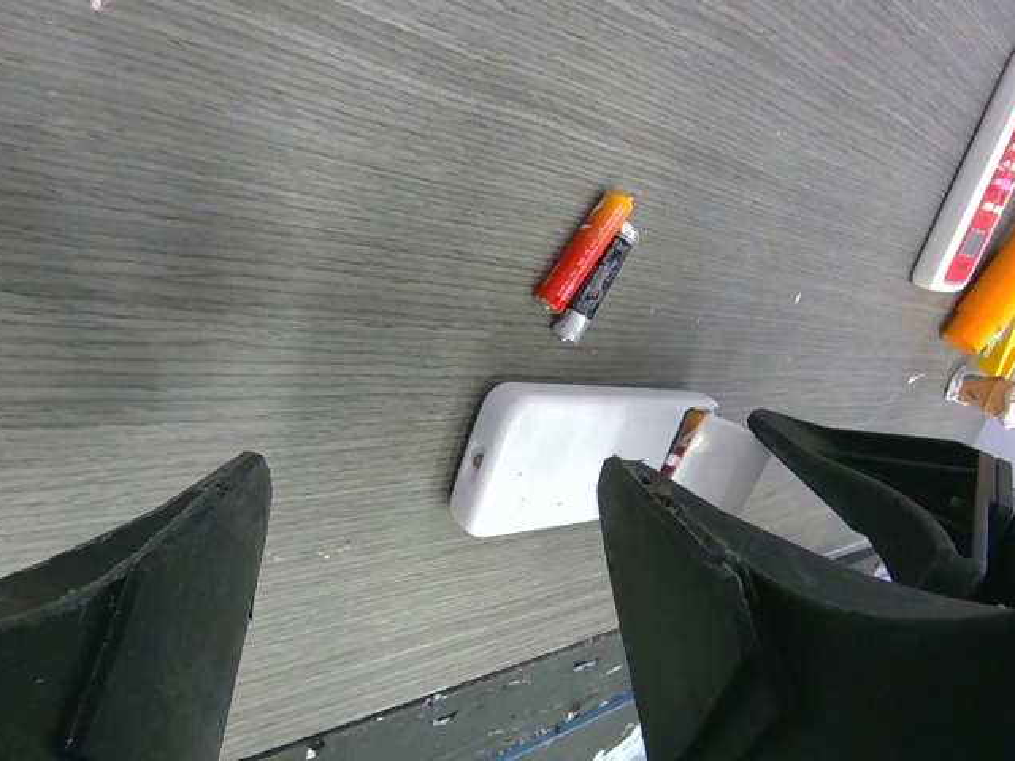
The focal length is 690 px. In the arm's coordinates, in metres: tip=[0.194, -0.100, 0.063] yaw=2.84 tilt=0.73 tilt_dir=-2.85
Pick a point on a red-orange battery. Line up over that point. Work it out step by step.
Red-orange battery: at (586, 246)
Going straight down, the gripper lands at: (327, 373)
Error right in the picture ≈ 0.087 m
Error up in the picture ≈ 0.022 m
Picture right, in the arm's axes = (cos(yaw), sin(yaw)) = (cos(2.84), sin(2.84)) = (-0.955, 0.297)
Picture up, in the arm's axes = (-sin(yaw), cos(yaw)) = (-0.297, -0.955)
Move = error right × picture right + error up × picture up = 0.087 × (-0.955, 0.297) + 0.022 × (-0.297, -0.955) = (-0.090, 0.005) m
New position = tip + move = (0.194, -0.100) + (-0.090, 0.005) = (0.104, -0.095) m
Length of the move = √((-0.090)² + 0.005²) = 0.090 m
Lined up before moving (within 0.02 m)? 0.090 ≥ 0.02, so no
